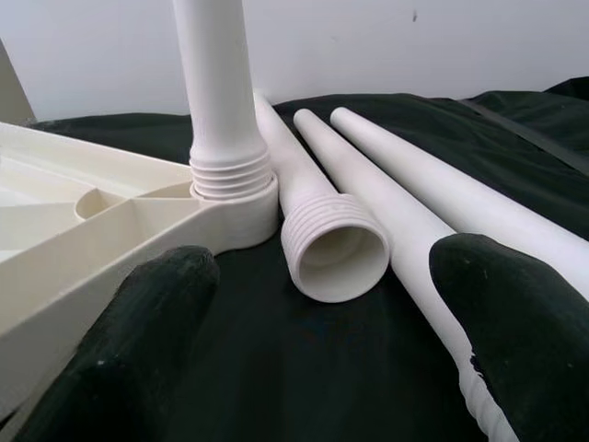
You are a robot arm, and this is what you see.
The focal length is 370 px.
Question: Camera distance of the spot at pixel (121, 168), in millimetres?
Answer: 282 millimetres

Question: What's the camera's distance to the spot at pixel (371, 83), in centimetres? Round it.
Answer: 50 centimetres

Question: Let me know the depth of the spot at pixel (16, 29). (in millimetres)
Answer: 473 millimetres

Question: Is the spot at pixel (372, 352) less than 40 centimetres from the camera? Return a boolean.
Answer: true

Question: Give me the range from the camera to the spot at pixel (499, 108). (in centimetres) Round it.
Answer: 48 centimetres

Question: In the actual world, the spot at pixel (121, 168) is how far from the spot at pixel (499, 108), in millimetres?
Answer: 459 millimetres

